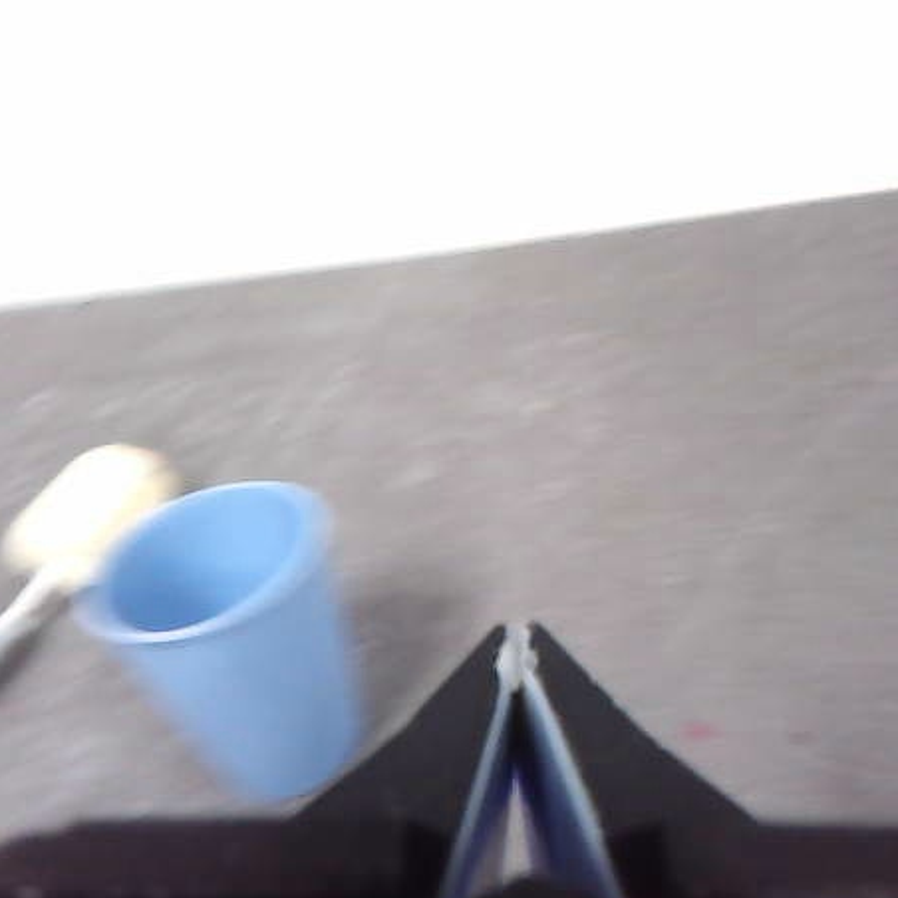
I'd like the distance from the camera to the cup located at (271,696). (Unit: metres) Estimated at 0.308 metres.
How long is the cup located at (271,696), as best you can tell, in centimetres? Around 11.9 centimetres long.
